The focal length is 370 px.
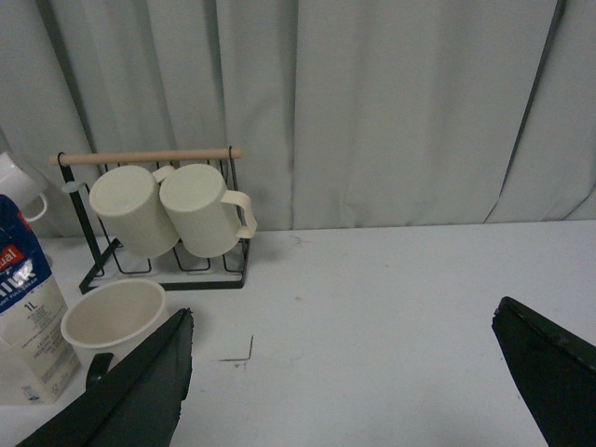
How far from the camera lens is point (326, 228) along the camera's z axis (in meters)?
0.62

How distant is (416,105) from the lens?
1.612 feet

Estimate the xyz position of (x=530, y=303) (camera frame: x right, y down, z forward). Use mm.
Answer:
(295, 96, 467)

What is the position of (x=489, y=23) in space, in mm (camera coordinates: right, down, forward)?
(227, -243, 436)

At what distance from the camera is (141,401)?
7.3cm

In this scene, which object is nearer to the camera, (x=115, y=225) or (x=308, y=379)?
(x=308, y=379)

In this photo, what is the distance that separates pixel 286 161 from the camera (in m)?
0.54

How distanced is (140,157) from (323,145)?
0.796 ft

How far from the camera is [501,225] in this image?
24.70 inches

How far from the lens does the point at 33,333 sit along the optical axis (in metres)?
0.33

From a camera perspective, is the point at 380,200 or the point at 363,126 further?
the point at 380,200

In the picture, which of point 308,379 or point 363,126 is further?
point 363,126

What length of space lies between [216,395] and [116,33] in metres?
0.42

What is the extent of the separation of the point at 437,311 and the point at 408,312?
0.117 feet

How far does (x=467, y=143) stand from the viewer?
0.53m

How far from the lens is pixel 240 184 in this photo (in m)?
0.56

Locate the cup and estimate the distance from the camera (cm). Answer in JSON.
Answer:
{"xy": [115, 321], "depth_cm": 40.1}

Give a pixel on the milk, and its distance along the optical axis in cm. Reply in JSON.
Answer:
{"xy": [28, 312], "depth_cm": 32.4}

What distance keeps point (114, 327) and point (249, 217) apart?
0.19 m
